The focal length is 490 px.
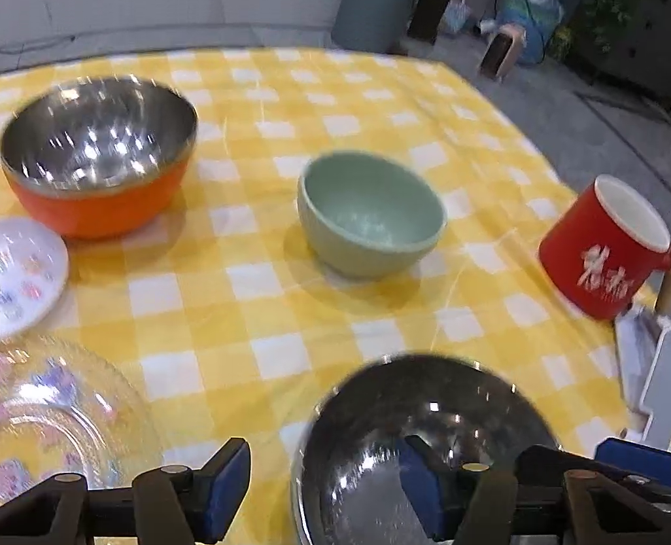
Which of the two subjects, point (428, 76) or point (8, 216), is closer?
point (8, 216)

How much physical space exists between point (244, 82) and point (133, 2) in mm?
1248

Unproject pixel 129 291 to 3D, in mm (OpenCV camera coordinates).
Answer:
(-126, 9, 282)

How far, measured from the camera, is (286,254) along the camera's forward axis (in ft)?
1.098

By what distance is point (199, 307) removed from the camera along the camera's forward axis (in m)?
0.288

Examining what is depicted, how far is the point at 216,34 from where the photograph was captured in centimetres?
149.5

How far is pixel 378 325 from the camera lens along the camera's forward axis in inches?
12.44

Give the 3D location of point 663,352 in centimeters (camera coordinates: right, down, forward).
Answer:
(24.9, 5.3, 30.7)

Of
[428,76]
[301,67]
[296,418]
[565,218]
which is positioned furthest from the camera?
[428,76]

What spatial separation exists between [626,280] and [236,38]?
1509 millimetres

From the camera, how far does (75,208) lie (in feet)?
0.811

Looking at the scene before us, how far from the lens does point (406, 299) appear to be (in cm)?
33.7

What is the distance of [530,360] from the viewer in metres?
0.330

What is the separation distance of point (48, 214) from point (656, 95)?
3.468 meters

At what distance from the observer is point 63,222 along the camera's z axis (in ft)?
0.851

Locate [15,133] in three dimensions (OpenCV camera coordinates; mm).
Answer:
(-204, -97, 257)

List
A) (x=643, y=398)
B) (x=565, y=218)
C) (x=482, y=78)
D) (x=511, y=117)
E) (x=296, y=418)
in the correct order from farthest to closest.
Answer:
(x=482, y=78), (x=511, y=117), (x=565, y=218), (x=643, y=398), (x=296, y=418)

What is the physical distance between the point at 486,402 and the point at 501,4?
8.017 feet

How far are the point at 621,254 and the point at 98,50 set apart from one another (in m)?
1.515

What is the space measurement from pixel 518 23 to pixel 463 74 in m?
0.579

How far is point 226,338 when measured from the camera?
0.915ft

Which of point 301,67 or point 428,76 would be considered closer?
point 301,67
